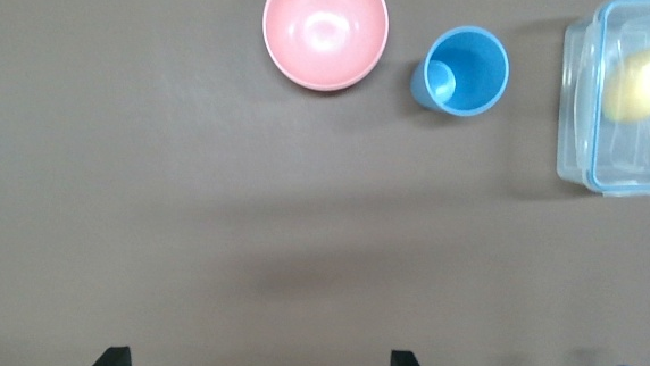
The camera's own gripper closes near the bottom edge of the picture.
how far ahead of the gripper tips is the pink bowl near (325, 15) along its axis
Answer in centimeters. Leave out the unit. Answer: 37.6
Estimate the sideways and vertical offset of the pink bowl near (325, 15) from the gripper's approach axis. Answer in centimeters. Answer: right: 5.1 / up: 23.2
